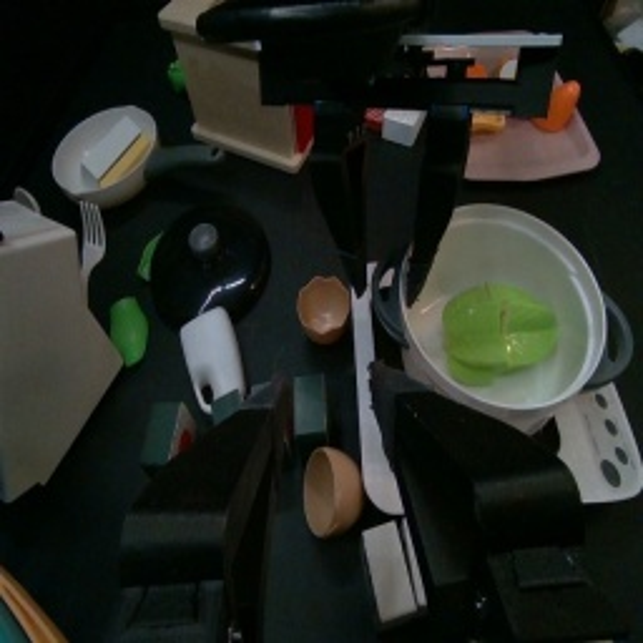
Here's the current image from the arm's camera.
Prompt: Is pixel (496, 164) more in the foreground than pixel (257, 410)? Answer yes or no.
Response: no

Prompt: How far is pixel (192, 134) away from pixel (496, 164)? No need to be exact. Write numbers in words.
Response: thirty-five centimetres

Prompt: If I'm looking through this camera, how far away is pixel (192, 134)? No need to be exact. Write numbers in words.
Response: forty-eight centimetres

